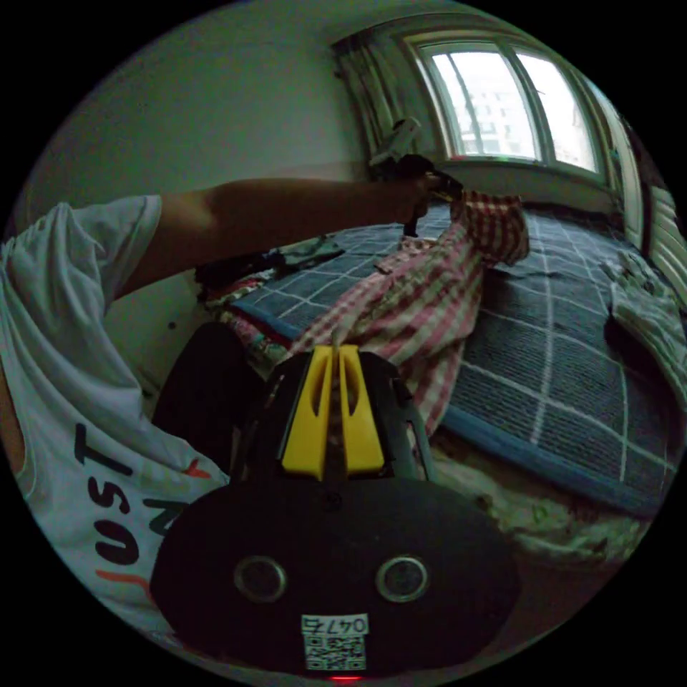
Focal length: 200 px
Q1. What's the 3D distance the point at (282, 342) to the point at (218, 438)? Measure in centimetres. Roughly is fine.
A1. 26 centimetres

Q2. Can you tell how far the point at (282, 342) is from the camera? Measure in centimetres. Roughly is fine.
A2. 42 centimetres

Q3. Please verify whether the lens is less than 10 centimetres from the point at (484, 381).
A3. No

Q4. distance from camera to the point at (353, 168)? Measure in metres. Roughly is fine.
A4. 1.42 metres

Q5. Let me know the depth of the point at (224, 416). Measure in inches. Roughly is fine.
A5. 16 inches

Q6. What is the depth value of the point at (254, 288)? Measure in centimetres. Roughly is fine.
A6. 71 centimetres

